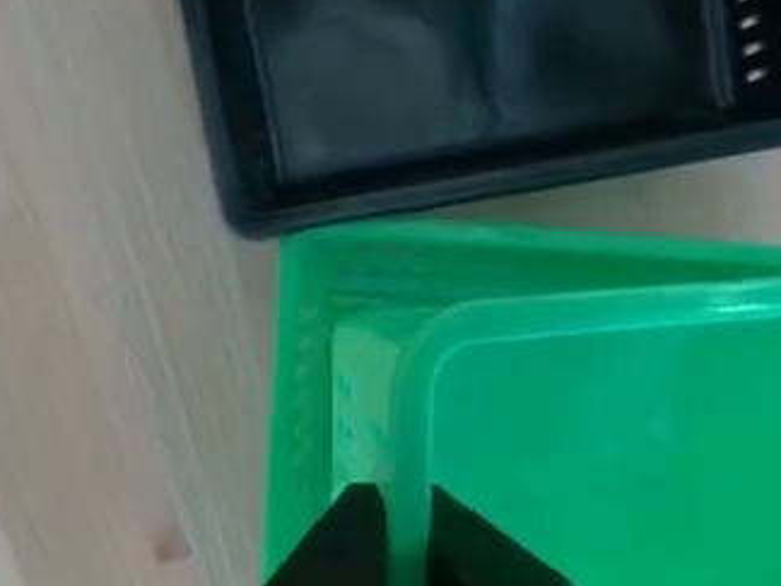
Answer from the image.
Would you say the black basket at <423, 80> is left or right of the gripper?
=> Right.
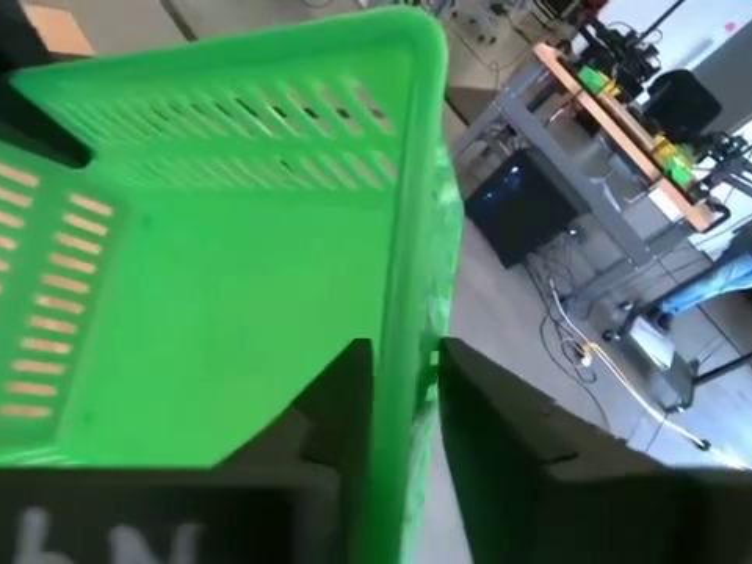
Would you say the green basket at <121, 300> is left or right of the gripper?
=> Left.
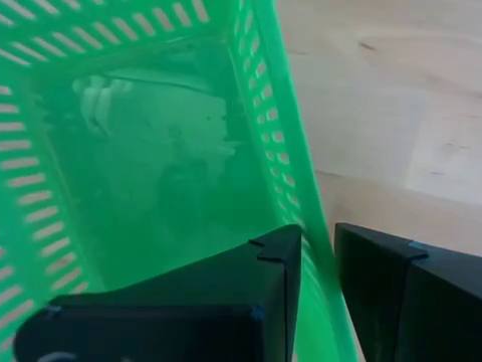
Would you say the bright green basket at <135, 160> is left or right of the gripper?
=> Left.
